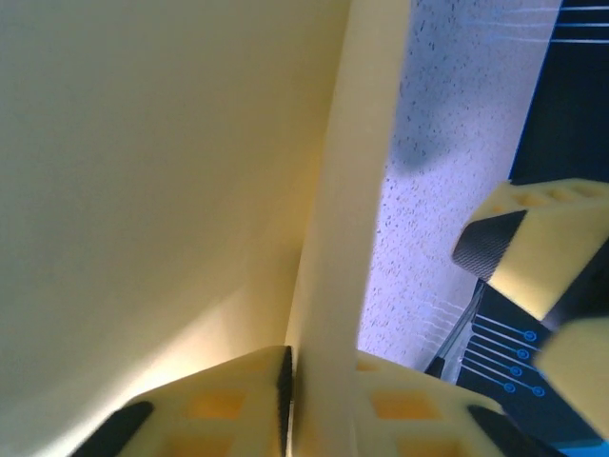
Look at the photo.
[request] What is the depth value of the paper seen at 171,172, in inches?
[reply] 3.2
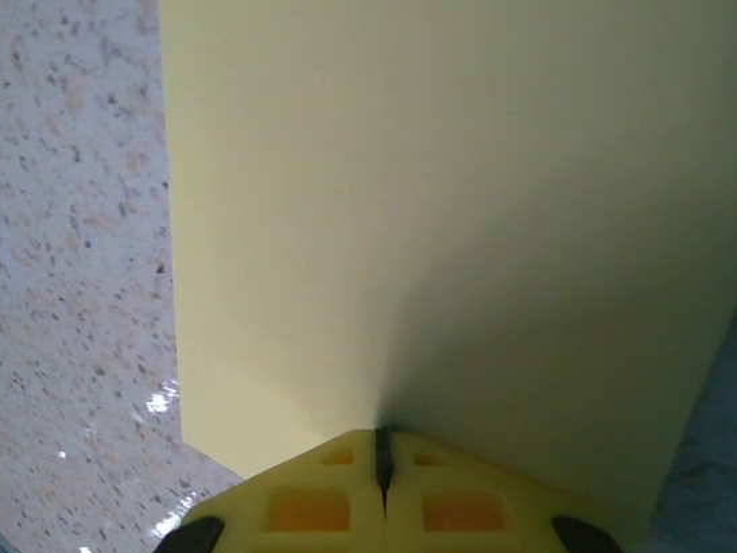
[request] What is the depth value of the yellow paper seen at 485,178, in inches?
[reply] 2.7
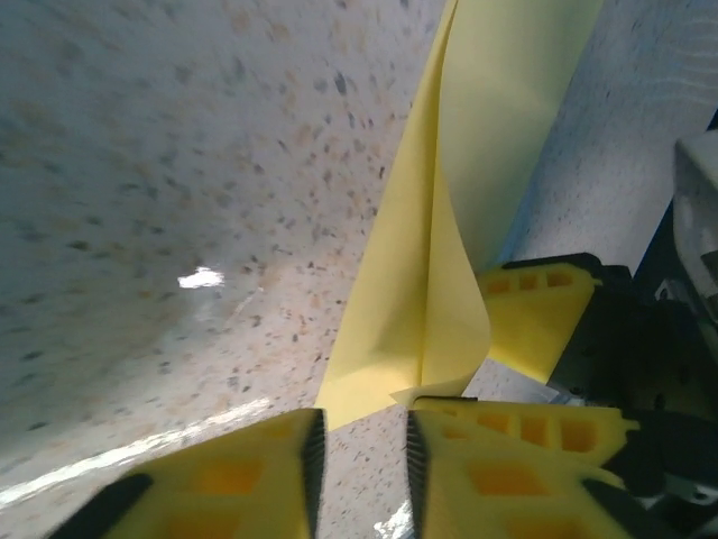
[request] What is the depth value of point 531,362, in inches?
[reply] 7.2
